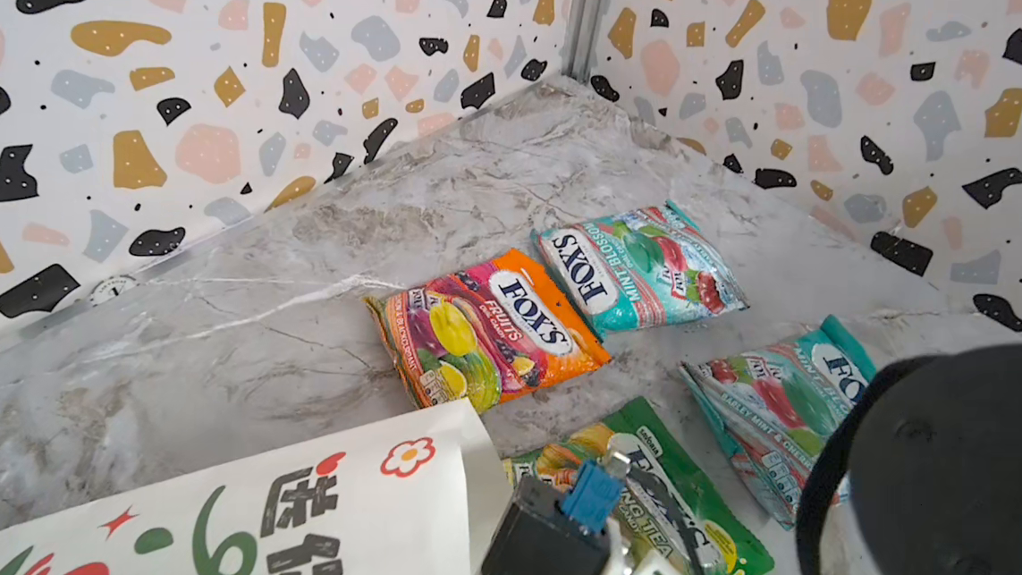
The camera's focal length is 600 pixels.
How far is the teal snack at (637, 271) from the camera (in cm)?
54.2
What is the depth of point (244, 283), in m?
0.517
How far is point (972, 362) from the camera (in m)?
0.121
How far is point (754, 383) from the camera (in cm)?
44.4
